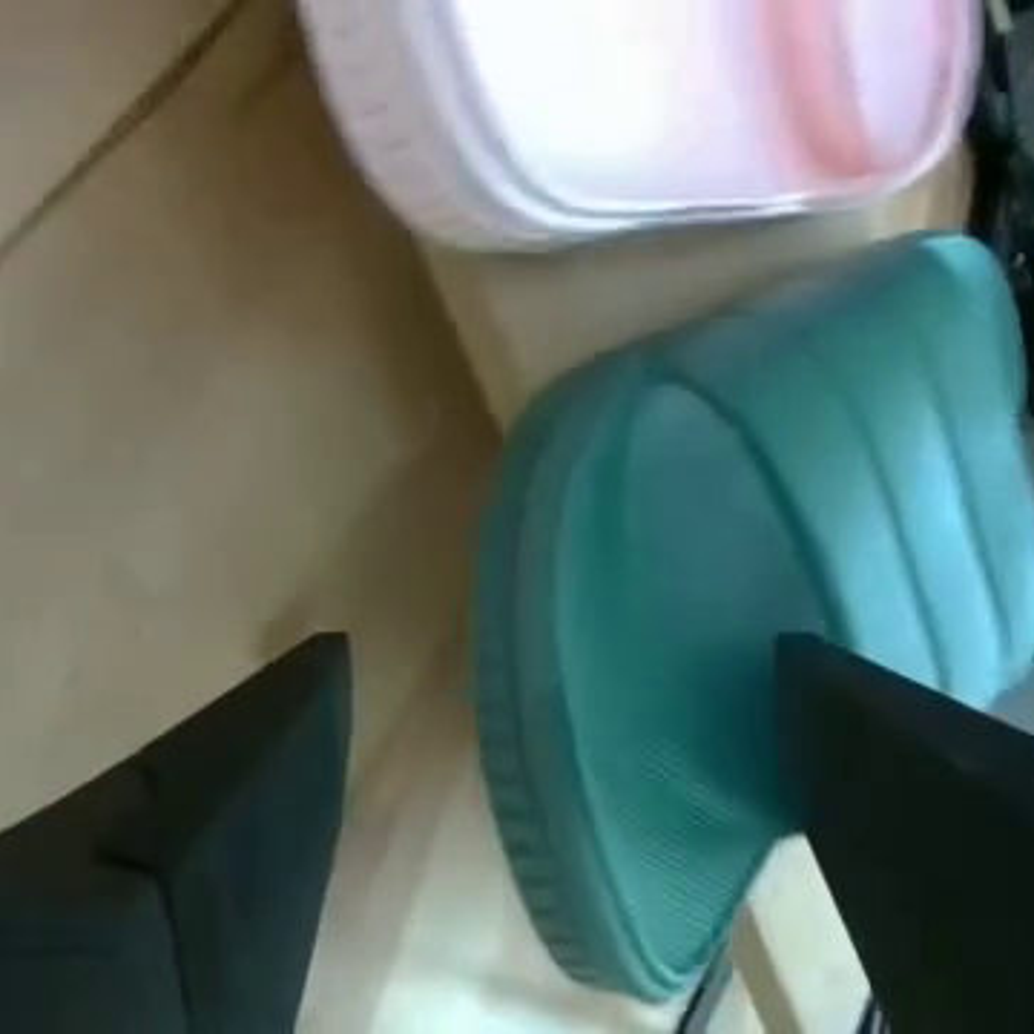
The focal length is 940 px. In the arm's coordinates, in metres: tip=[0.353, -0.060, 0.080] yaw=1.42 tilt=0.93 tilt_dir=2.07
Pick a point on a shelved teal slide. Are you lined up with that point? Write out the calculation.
Shelved teal slide: at (762, 601)
Going straight down, the gripper lands at: (185, 662)
Offset right in the picture ≈ 0.047 m
Offset up in the picture ≈ 0.010 m
Picture right, in the arm's axes = (cos(yaw), sin(yaw)) = (cos(1.42), sin(1.42)) = (0.150, 0.989)
Picture up, in the arm's axes = (-sin(yaw), cos(yaw)) = (-0.989, 0.150)
Move = offset right * picture right + offset up * picture up = 0.047 * (0.150, 0.989) + 0.010 * (-0.989, 0.150) = (-0.003, 0.048) m
New position = tip + move = (0.353, -0.060) + (-0.003, 0.048) = (0.350, -0.012) m
Length of the move = sqrt((-0.003)^2 + 0.048^2) = 0.048 m
Lined up (within 0.02 m)? 0.048 >= 0.02, so no
